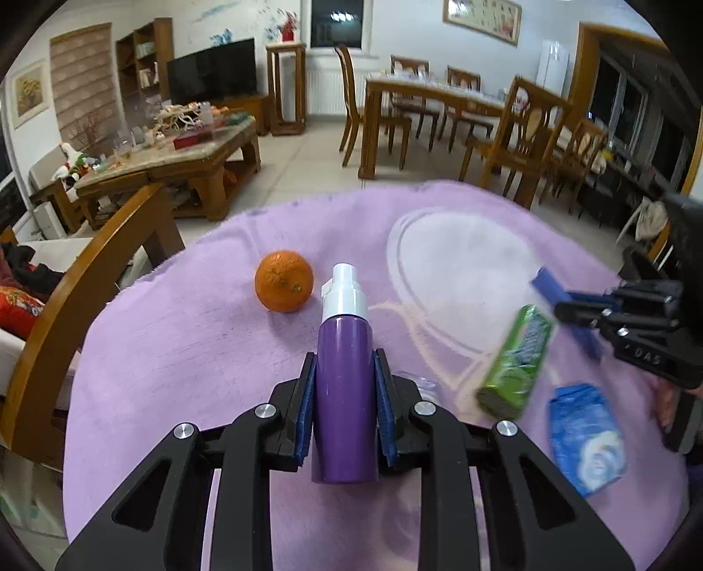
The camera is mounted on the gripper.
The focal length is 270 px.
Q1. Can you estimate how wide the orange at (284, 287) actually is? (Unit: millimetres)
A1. I'd put it at 35 millimetres.

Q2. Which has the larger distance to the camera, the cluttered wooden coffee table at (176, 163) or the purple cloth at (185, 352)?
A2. The cluttered wooden coffee table, it's more distant.

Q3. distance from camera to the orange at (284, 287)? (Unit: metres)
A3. Approximately 0.150 metres.

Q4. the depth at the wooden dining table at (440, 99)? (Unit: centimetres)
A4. Roughly 127.3 centimetres.

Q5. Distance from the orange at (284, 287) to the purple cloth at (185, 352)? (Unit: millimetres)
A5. My estimate is 77 millimetres.

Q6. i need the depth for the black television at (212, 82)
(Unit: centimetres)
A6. Around 206.4 centimetres.

